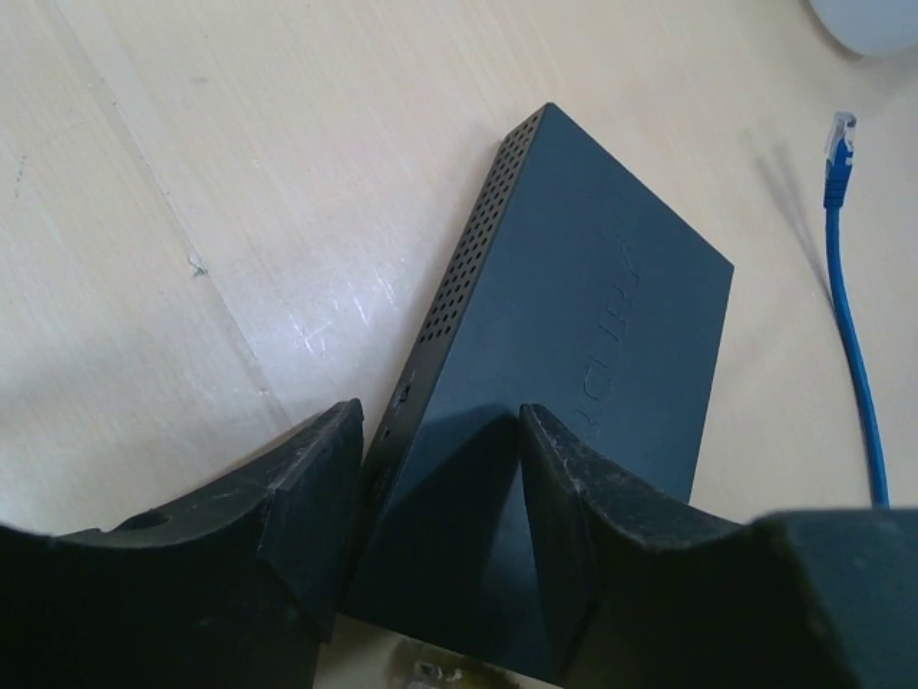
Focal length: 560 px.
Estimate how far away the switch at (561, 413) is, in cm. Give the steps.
True span ≈ 9.7 cm
Opposite edges: (412, 349), (694, 471)
Apparent span = √((694 - 412)² + (471 - 349)²) = 307 px
Depth = focal length × true span / apparent span = 560 × 9.7 / 307 = 17.7 cm
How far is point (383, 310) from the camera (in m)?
0.163
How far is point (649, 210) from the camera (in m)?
0.186
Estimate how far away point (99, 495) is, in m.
0.121
